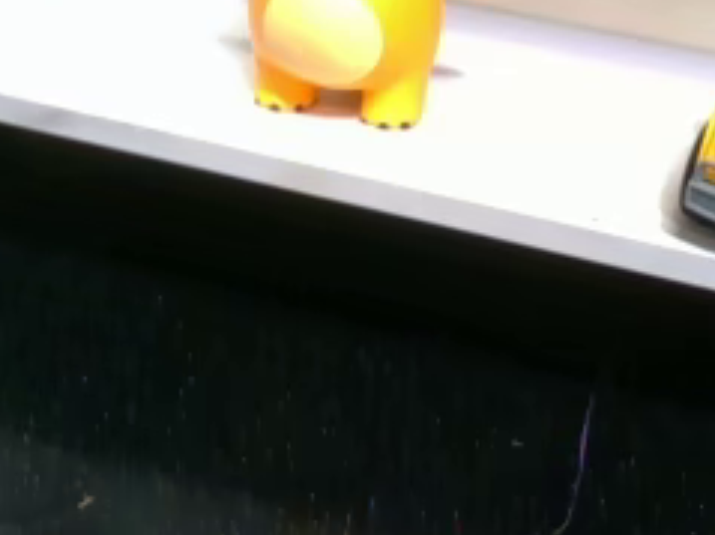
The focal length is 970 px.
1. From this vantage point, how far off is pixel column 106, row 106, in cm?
35.8 cm
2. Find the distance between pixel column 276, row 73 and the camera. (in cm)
35.5 cm
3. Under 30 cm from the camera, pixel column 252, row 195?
no
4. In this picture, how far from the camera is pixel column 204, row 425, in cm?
35.1 cm
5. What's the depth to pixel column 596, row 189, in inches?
12.3 in
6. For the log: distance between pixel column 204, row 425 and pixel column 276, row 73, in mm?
126 mm
